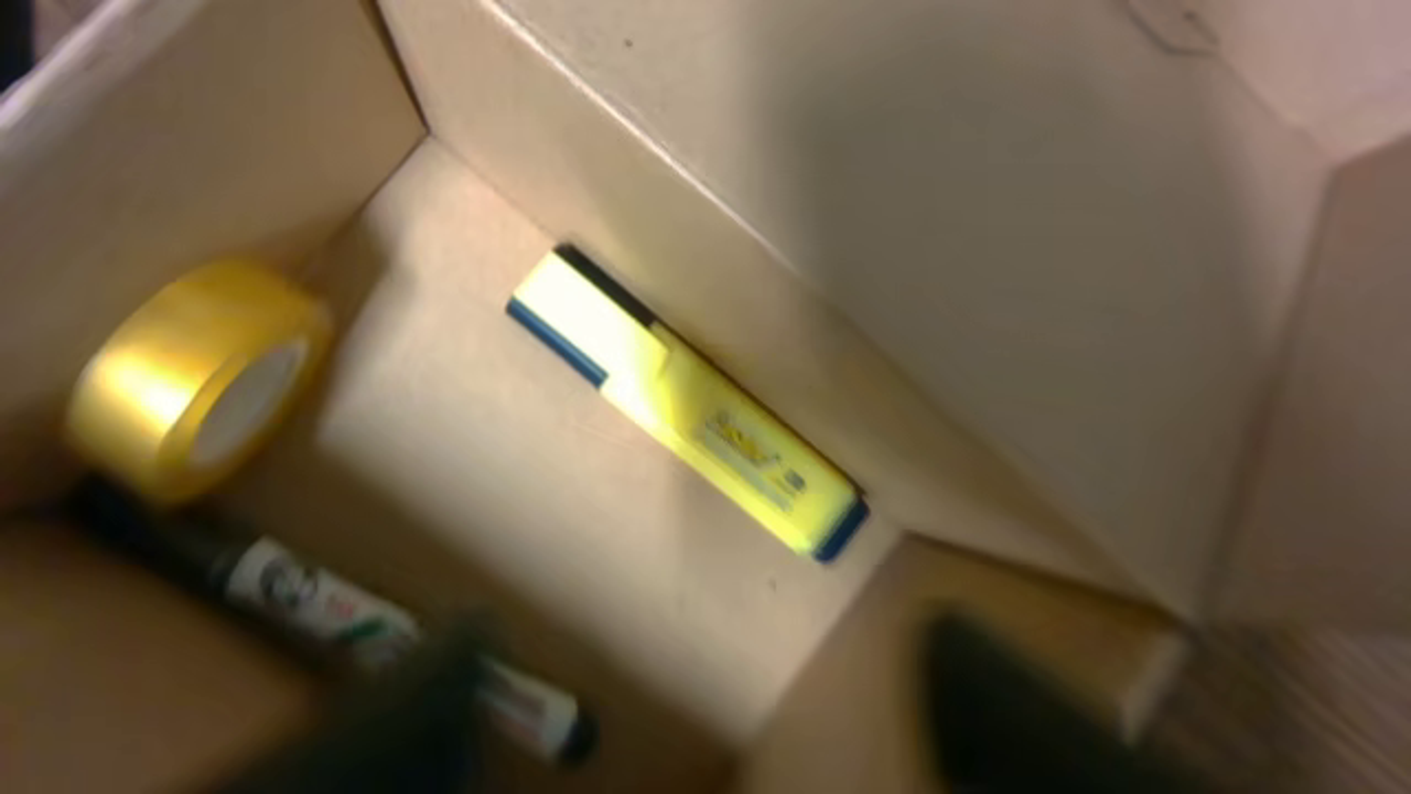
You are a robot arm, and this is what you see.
Input: Measure the width of the tape roll from the image.
Output: 0.051 m
Input: Estimate how far from the lens the tape roll is.
Output: 0.140 m
